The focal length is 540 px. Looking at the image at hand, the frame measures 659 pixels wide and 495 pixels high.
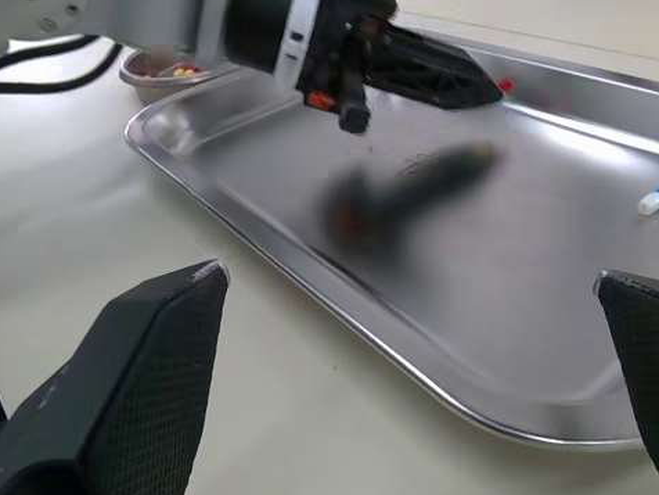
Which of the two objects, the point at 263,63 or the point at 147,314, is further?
the point at 263,63

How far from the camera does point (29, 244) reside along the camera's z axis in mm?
265

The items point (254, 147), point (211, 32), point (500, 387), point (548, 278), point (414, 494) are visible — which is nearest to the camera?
point (414, 494)

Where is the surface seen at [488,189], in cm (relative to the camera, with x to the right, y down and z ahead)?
(7.3, -2.7, 24.5)

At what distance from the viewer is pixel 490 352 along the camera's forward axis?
170 mm

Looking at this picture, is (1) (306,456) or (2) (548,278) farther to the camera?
(2) (548,278)

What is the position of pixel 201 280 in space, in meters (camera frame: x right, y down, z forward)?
(-0.021, 0.005, 0.089)

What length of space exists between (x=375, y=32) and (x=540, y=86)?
0.365ft

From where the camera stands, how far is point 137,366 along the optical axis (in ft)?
0.217

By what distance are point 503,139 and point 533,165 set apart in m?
0.031

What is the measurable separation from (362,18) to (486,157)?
0.297ft

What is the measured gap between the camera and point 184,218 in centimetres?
26.2

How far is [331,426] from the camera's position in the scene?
0.157m

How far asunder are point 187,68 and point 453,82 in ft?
0.775

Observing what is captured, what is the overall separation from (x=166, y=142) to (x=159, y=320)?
0.829ft

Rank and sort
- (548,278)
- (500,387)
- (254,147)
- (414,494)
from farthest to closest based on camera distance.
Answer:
(254,147)
(548,278)
(500,387)
(414,494)

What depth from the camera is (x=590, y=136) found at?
270mm

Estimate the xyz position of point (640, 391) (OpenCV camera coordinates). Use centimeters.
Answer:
(5.1, 2.4, 8.5)

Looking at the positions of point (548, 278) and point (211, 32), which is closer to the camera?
point (548, 278)

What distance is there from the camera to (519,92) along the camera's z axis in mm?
309

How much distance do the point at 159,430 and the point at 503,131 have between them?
26.1 cm

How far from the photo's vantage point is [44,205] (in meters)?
0.294

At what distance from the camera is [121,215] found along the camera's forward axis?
0.274 m
